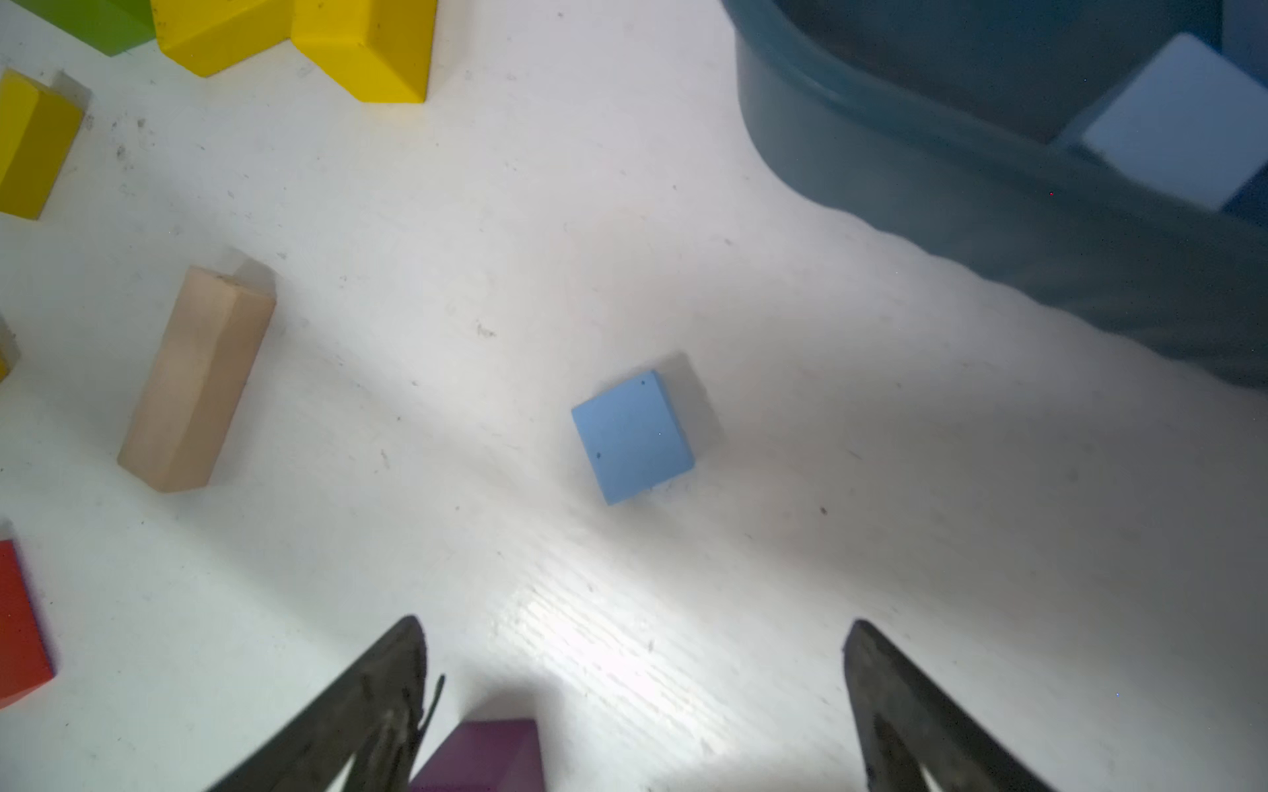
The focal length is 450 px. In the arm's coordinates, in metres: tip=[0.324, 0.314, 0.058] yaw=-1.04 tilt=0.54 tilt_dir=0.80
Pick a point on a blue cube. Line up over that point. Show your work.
Blue cube: at (627, 422)
Going straight down, the gripper lands at: (662, 572)
Gap right in the picture ≈ -0.009 m
Gap up in the picture ≈ 0.045 m
Picture right, in the arm's axes = (cos(yaw), sin(yaw)) = (cos(-1.04), sin(-1.04)) = (0.506, -0.862)
Picture up, in the arm's axes = (-sin(yaw), cos(yaw)) = (0.862, 0.506)
Move = gap right × picture right + gap up × picture up = -0.009 × (0.506, -0.862) + 0.045 × (0.862, 0.506) = (0.034, 0.031) m
Target = tip + move = (0.324, 0.314) + (0.034, 0.031) = (0.358, 0.345) m
Distance to move = √(0.034² + 0.031²) = 0.046 m
Lined up before moving (within 0.02 m)? 0.046 ≥ 0.02, so no
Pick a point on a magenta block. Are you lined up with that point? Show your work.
Magenta block: at (486, 757)
Going straight down, the gripper lands at: (662, 572)
Gap right in the picture ≈ -0.050 m
Gap up in the picture ≈ -0.048 m
Picture right, in the arm's axes = (cos(yaw), sin(yaw)) = (cos(-1.04), sin(-1.04)) = (0.506, -0.862)
Picture up, in the arm's axes = (-sin(yaw), cos(yaw)) = (0.862, 0.506)
Move = gap right × picture right + gap up × picture up = -0.050 × (0.506, -0.862) + (-0.048) × (0.862, 0.506) = (-0.067, 0.019) m
Target = tip + move = (0.324, 0.314) + (-0.067, 0.019) = (0.257, 0.333) m
Distance to move = √((-0.067)² + 0.019²) = 0.070 m
Lined up (within 0.02 m)? 0.070 ≥ 0.02, so no
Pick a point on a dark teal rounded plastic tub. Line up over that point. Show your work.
Dark teal rounded plastic tub: at (1116, 254)
Going straight down, the gripper lands at: (662, 572)
Gap right in the picture ≈ 0.097 m
Gap up in the picture ≈ 0.076 m
Picture right, in the arm's axes = (cos(yaw), sin(yaw)) = (cos(-1.04), sin(-1.04)) = (0.506, -0.862)
Picture up, in the arm's axes = (-sin(yaw), cos(yaw)) = (0.862, 0.506)
Move = gap right × picture right + gap up × picture up = 0.097 × (0.506, -0.862) + 0.076 × (0.862, 0.506) = (0.115, -0.045) m
Target = tip + move = (0.324, 0.314) + (0.115, -0.045) = (0.439, 0.269) m
Distance to move = √(0.115² + (-0.045)²) = 0.123 m
Lined up before moving (within 0.02 m)? 0.123 ≥ 0.02, so no
